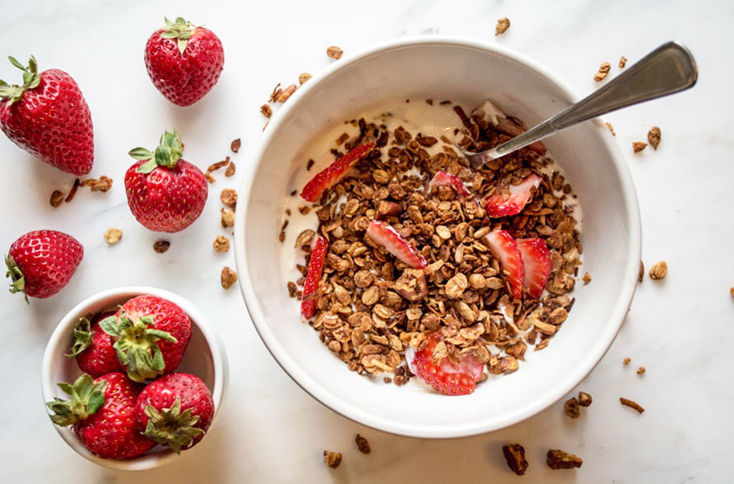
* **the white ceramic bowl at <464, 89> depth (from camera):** 42.5 centimeters.
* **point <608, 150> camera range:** 38.6 centimeters.
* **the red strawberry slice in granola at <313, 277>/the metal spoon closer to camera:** The metal spoon.
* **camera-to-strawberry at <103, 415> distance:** 39.7 centimeters.
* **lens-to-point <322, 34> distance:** 44.2 centimeters.
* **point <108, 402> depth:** 39.8 centimeters.
